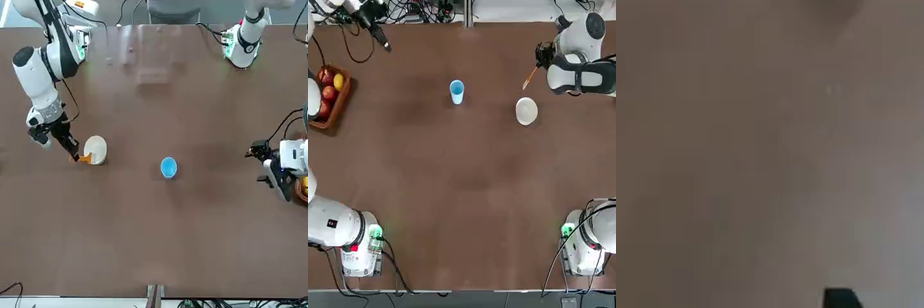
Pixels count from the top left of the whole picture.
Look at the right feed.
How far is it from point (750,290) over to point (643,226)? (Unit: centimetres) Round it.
10
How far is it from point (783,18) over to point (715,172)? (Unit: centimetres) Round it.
13
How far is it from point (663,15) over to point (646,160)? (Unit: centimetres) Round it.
11
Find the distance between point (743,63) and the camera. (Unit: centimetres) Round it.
45
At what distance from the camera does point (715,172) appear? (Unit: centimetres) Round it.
44
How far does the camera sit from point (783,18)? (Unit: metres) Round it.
0.46
